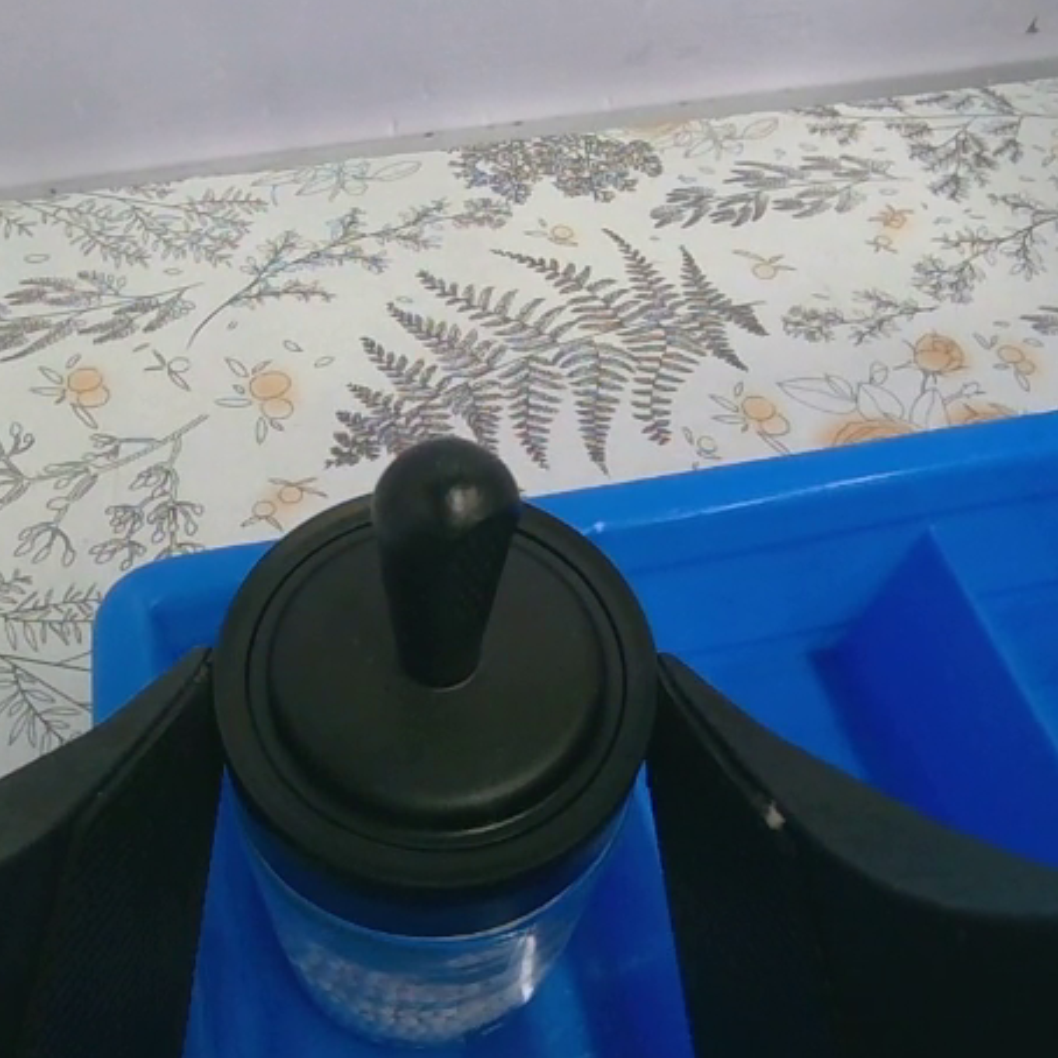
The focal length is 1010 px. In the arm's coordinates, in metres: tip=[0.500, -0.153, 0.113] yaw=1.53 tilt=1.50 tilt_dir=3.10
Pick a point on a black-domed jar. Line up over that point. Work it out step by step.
Black-domed jar: at (434, 688)
Where the gripper would land: (419, 884)
Error right in the image ≈ -0.002 m
Error up in the image ≈ -0.017 m (measured parallel to the ground, though from here the point appears above the landing spot)
Image right, in the arm's axes = (cos(yaw), sin(yaw)) = (cos(1.53), sin(1.53)) = (0.041, 0.999)
Image up, in the arm's axes = (-sin(yaw), cos(yaw)) = (-0.999, 0.041)
Move = error right × image right + error up × image up = -0.002 × (0.041, 0.999) + (-0.017) × (-0.999, 0.041) = (0.017, -0.003) m
Target = tip + move = (0.500, -0.153) + (0.017, -0.003) = (0.517, -0.156) m
Distance to move = √(0.017² + (-0.003)²) = 0.017 m
Already lined up (within 0.02 m)? 0.017 < 0.02, so yes
